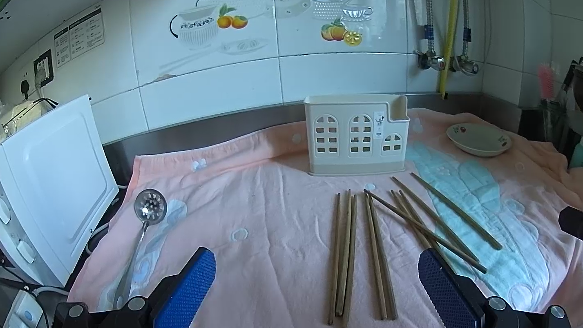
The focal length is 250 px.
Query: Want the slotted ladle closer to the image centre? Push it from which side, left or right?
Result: Left
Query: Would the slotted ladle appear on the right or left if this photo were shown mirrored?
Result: Right
